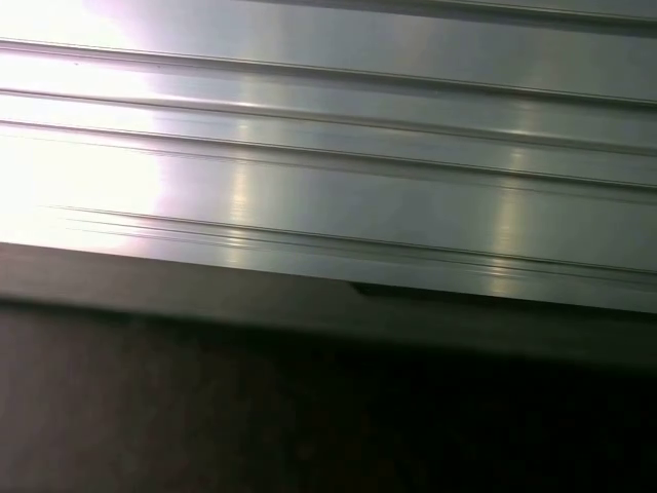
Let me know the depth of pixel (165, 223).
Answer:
22.5 centimetres.
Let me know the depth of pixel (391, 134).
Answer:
20.7 centimetres.
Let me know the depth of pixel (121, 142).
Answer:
21.7 centimetres.
